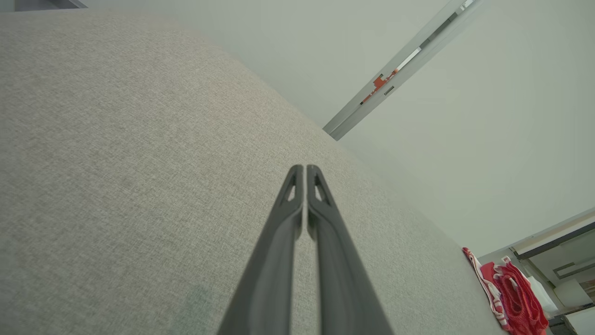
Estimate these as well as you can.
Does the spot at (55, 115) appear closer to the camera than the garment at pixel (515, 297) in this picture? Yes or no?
yes

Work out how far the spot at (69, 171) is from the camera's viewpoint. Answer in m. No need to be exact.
0.15 metres

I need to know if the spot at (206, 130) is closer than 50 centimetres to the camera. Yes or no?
yes

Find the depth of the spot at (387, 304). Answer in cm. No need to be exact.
25 centimetres

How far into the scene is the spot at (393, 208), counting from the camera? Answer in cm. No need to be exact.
42 centimetres

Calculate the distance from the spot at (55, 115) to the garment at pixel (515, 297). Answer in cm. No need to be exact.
77 centimetres

